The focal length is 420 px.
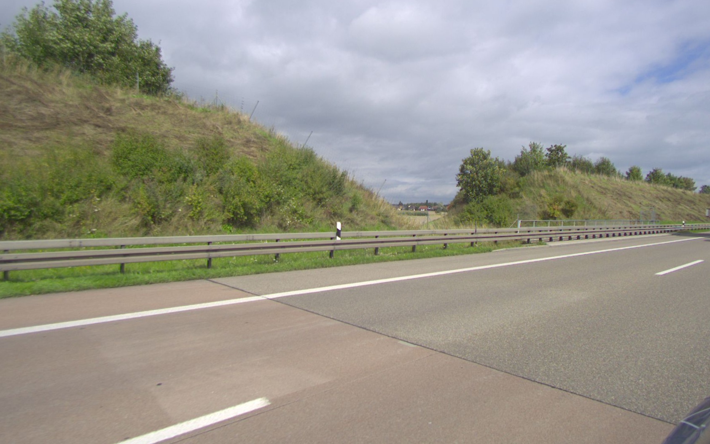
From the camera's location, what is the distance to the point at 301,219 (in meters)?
17.8

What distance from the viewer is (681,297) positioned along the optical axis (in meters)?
7.82

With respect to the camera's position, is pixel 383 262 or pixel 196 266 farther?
pixel 383 262

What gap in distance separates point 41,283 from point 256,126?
17872 mm

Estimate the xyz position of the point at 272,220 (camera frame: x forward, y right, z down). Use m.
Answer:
(17.09, -3.36, -0.05)

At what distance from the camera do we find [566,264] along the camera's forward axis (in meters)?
13.3

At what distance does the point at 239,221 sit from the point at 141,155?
403 cm

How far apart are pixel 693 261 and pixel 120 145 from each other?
20326 millimetres

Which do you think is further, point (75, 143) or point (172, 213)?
point (75, 143)

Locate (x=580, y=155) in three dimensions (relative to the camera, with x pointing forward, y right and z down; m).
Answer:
(72.77, 39.55, -11.23)

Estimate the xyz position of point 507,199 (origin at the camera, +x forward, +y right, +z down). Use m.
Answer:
(50.19, 18.36, -2.65)

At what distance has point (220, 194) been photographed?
15.6 m

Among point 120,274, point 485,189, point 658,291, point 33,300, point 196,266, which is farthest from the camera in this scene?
point 485,189

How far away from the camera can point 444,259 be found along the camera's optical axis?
14.4 meters

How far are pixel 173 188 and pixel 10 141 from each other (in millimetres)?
5780

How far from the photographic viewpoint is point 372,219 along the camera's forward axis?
20.9 meters

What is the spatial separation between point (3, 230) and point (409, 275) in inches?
427

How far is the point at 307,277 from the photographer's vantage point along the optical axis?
1017 centimetres

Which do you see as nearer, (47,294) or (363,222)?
(47,294)

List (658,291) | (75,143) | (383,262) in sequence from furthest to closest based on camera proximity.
(75,143) > (383,262) > (658,291)

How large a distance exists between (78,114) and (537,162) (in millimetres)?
62831

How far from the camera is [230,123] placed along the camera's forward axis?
77.3 feet

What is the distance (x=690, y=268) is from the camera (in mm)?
12261
